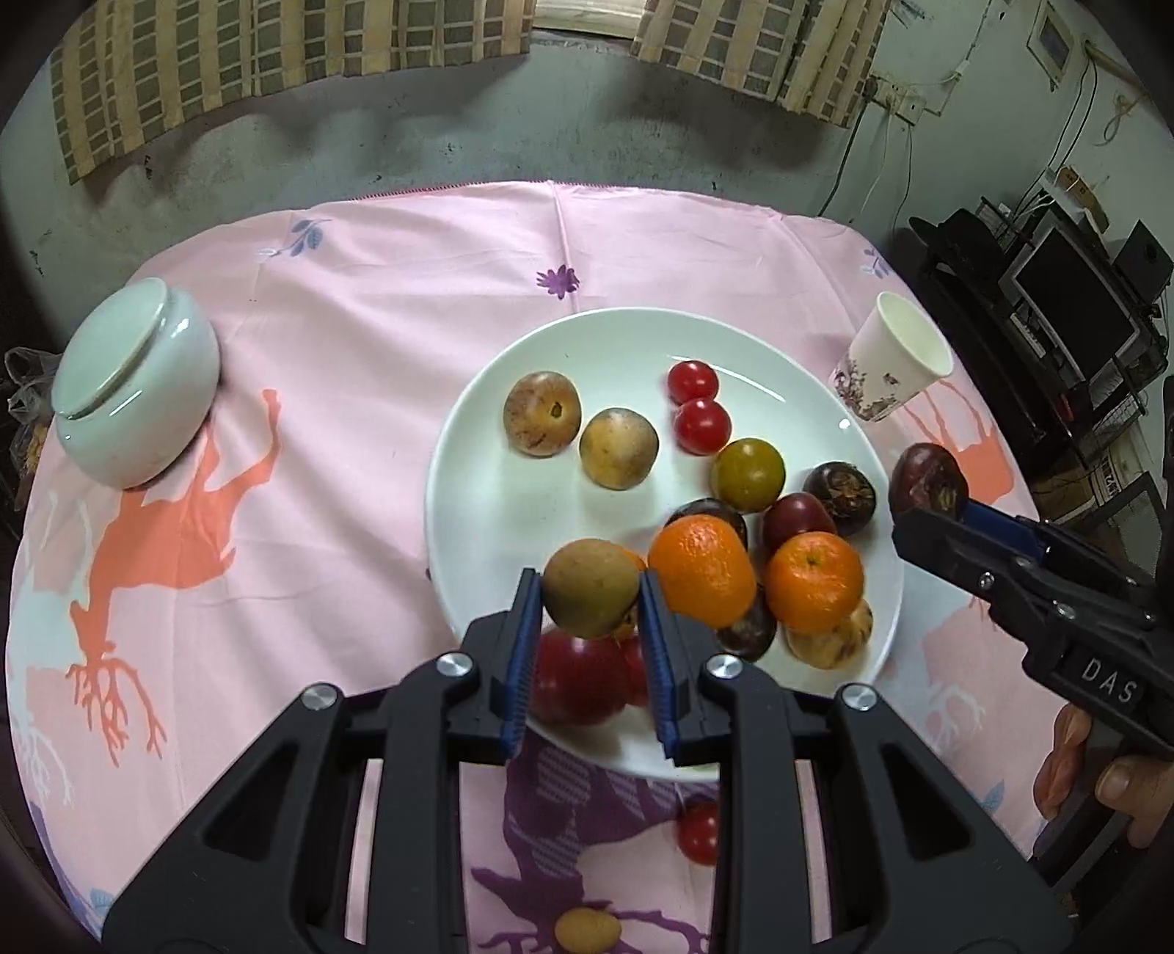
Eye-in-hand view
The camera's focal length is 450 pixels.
If a robot used the paper cup's position as its estimate of where the red cherry tomato at [703, 425] is, which way would that estimate be off in the image, left or right?

Right.

Seen from the camera, which direction should I sweep my arm to get from the paper cup over to the red cherry tomato at [703, 425]: right or left?

Left.

